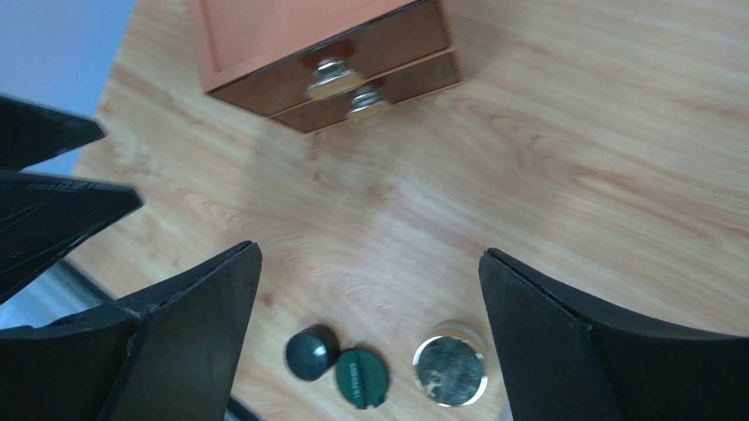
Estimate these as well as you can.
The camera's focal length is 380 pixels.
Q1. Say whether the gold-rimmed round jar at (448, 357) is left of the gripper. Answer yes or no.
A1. No.

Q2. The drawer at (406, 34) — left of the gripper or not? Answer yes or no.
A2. No.

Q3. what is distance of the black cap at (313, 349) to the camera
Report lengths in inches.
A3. 13.6

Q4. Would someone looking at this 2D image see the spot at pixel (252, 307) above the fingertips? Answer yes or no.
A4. No.

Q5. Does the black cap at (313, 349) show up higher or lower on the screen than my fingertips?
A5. Lower.

